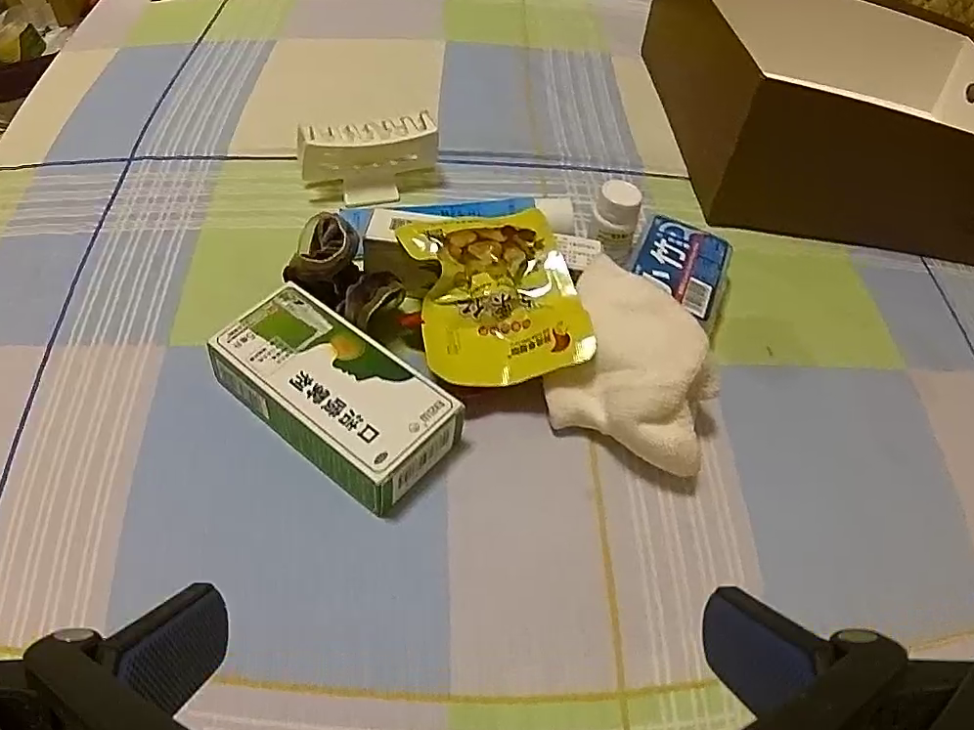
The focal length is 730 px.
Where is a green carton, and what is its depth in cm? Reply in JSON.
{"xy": [339, 399], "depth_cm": 31.7}
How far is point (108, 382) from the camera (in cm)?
34.7
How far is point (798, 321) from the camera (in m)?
0.418
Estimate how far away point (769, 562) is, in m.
0.322
